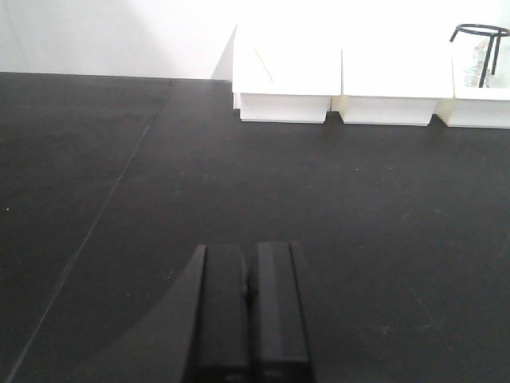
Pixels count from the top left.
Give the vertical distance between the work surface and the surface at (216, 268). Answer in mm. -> 165 mm
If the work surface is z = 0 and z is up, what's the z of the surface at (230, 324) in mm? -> 169 mm
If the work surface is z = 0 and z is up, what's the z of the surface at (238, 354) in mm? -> 171 mm
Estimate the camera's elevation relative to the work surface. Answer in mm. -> 238 mm
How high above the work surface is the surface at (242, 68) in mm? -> 81 mm
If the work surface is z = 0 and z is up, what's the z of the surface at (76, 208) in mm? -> 0 mm
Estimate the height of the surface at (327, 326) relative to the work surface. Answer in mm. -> 170 mm
